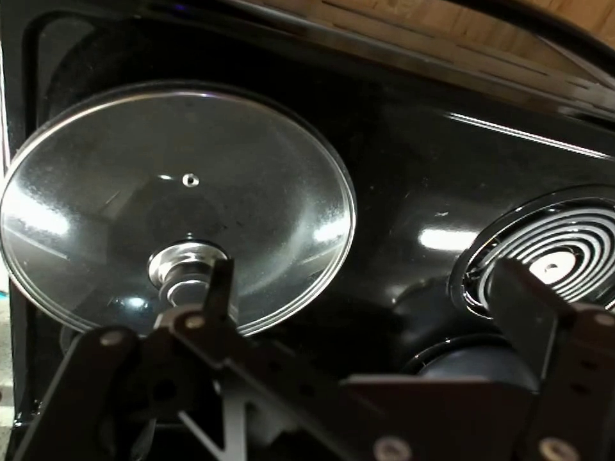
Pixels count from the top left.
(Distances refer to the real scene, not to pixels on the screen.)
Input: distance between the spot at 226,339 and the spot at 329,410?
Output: Best guess: 0.036 metres.
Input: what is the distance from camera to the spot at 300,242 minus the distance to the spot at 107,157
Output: I'd say 0.117 metres.
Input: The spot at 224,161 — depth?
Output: Approximately 0.318 metres.
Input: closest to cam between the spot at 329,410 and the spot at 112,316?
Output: Looks like the spot at 329,410.
